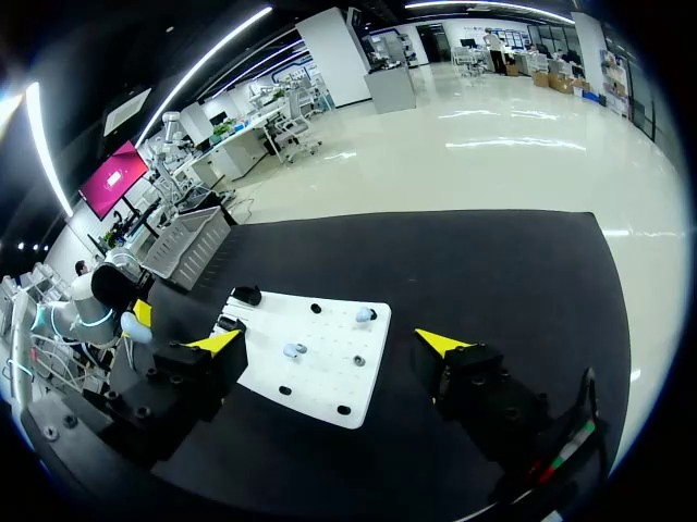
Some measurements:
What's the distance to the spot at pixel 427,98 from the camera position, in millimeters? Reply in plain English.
The camera sees the spot at pixel 427,98 at a depth of 3254 mm.

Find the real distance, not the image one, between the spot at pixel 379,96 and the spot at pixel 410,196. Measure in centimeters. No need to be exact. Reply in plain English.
The estimated distance from the spot at pixel 410,196 to the spot at pixel 379,96 is 257 cm.

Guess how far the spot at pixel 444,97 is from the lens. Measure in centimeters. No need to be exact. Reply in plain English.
The spot at pixel 444,97 lies at roughly 306 cm from the camera.

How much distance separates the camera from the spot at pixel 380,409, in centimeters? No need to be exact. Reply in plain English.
In camera coordinates, the spot at pixel 380,409 has a depth of 20 cm.

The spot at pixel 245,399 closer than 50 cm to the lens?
Yes.

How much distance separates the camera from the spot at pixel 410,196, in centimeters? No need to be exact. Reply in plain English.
From the viewpoint of this photo, the spot at pixel 410,196 is 164 cm away.

